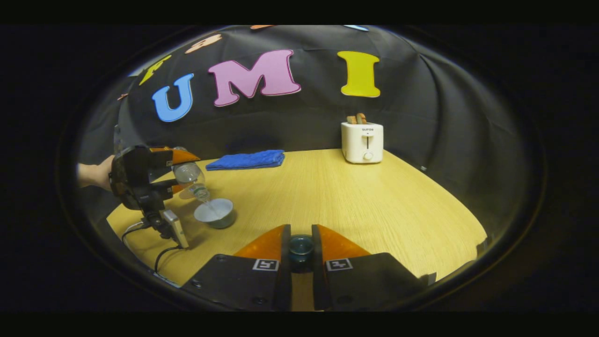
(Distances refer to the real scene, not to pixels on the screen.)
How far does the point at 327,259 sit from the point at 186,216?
36.1cm

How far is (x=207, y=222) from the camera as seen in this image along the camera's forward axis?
21.9 centimetres

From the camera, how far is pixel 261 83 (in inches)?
19.20

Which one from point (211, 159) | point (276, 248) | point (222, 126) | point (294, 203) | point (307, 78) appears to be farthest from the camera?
point (211, 159)

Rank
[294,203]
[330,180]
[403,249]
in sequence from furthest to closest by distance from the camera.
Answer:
[330,180]
[294,203]
[403,249]

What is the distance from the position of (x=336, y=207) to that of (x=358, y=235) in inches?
3.58

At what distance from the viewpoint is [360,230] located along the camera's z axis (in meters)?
0.216

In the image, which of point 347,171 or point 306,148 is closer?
point 347,171

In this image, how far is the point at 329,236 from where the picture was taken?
0.114 m

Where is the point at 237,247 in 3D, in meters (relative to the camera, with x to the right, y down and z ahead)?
(-0.101, 0.139, 0.199)

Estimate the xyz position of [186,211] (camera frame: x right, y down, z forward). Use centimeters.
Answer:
(-30.2, 11.7, 29.8)

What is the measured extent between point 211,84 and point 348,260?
0.767m

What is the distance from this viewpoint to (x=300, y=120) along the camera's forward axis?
59.3 cm

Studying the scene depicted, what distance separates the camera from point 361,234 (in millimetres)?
206

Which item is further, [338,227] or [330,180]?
[330,180]

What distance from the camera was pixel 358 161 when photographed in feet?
1.556

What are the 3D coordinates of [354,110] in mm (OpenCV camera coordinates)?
(227, -293, 550)

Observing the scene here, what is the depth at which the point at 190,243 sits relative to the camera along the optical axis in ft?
0.642

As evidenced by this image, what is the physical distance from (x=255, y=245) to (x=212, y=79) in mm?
728

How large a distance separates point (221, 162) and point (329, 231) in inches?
23.81

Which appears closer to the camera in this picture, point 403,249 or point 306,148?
point 403,249

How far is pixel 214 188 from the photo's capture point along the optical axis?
1.374ft
